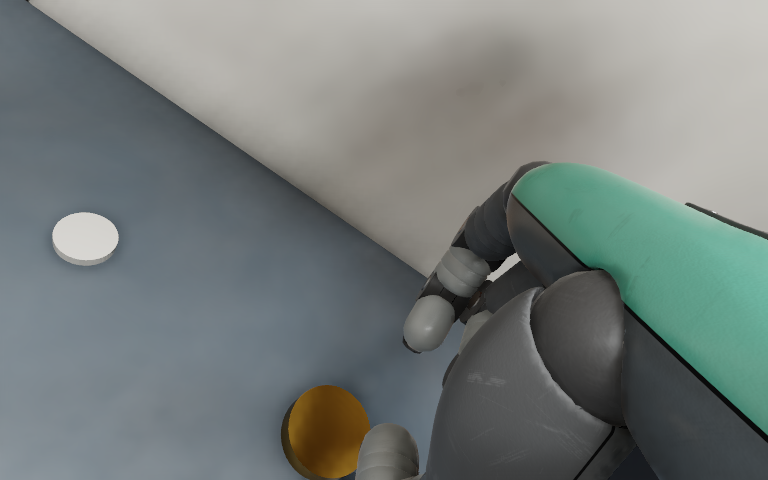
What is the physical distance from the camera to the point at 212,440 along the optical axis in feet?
0.695

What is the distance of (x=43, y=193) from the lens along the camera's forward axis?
0.764 feet

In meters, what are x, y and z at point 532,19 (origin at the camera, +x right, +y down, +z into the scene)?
(0.064, -0.094, 0.210)

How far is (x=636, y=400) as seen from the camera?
0.079 m

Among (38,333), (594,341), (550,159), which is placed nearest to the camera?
(594,341)

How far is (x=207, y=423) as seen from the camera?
214 mm

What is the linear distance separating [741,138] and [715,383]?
19.5 cm

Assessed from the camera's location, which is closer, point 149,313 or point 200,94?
point 149,313

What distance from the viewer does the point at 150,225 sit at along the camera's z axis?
0.825 ft

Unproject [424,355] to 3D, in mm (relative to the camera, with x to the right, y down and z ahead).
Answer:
(24, 69, 294)

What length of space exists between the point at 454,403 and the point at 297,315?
172 mm

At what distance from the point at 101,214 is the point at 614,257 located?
23.6 cm

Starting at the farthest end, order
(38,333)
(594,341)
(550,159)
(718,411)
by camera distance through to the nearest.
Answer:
(550,159) > (38,333) > (594,341) > (718,411)

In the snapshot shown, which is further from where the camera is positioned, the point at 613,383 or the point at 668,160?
the point at 668,160

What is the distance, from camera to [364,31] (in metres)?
0.237

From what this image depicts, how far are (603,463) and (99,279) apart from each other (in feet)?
0.715

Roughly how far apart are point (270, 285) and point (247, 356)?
0.140ft

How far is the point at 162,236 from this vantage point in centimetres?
25.1

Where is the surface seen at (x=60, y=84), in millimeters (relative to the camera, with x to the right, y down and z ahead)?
(-178, -86, 270)

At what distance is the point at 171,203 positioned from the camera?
10.41 inches

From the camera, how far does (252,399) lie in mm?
230

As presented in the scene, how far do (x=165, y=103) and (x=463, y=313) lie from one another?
22.2cm

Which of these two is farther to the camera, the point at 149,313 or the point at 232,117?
the point at 232,117
